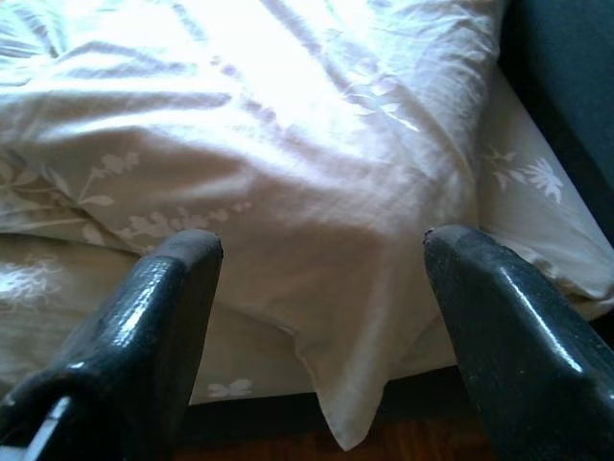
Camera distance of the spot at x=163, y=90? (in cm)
26.1 centimeters

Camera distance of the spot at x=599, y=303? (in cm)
35.5 centimeters

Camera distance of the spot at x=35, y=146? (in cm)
25.2 centimeters

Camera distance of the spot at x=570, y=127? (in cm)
44.7 centimeters

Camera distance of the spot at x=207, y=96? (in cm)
26.1 centimeters

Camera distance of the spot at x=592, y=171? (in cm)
42.5 centimeters

